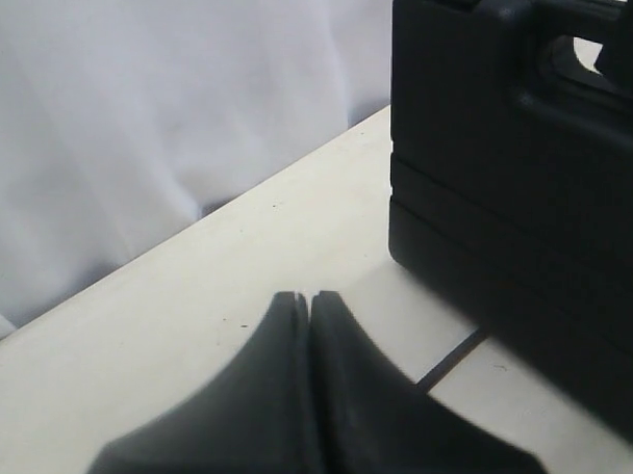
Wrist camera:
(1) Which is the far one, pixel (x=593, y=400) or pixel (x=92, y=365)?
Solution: pixel (x=92, y=365)
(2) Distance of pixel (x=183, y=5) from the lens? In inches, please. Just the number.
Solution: 16.3
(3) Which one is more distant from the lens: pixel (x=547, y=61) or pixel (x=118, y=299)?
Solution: pixel (x=118, y=299)
